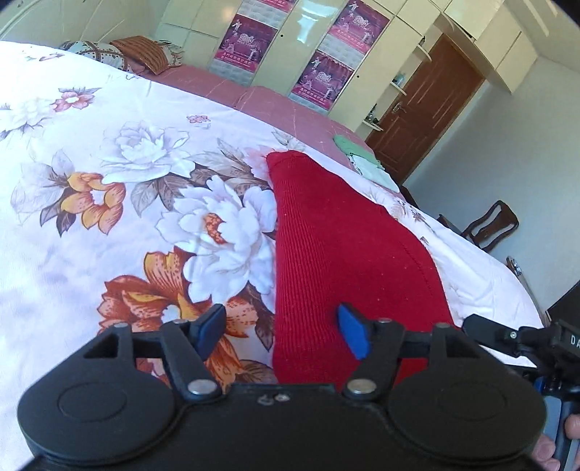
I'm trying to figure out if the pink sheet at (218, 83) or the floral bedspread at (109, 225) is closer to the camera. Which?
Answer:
The closer one is the floral bedspread.
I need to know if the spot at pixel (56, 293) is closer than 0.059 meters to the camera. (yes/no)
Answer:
no
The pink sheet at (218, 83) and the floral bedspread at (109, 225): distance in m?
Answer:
I get 1.62 meters.
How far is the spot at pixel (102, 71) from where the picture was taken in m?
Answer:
It's 0.28 meters away.
